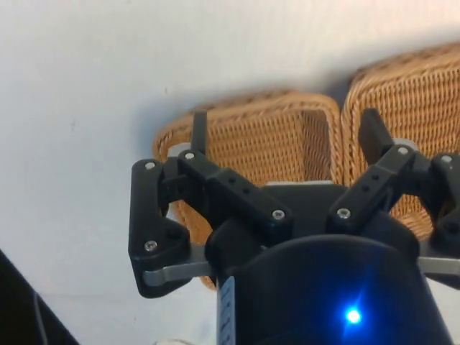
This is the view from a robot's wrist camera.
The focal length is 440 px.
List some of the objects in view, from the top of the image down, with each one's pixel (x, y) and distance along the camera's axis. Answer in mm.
- brown wicker basket: [417, 95], 490 mm
- brown wicker basket: [284, 136], 520 mm

